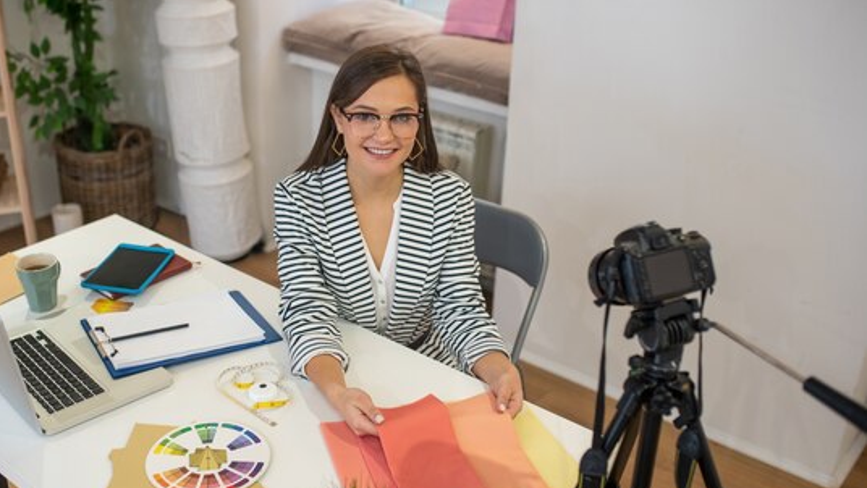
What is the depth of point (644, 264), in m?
1.12
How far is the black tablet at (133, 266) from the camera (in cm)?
195.0
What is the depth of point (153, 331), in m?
1.75
